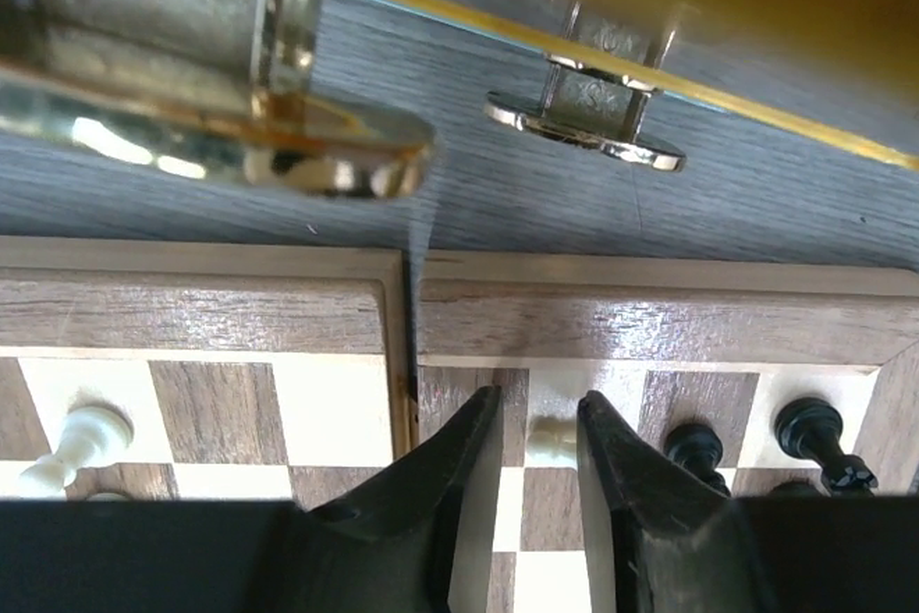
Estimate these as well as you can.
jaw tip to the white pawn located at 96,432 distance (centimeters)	11
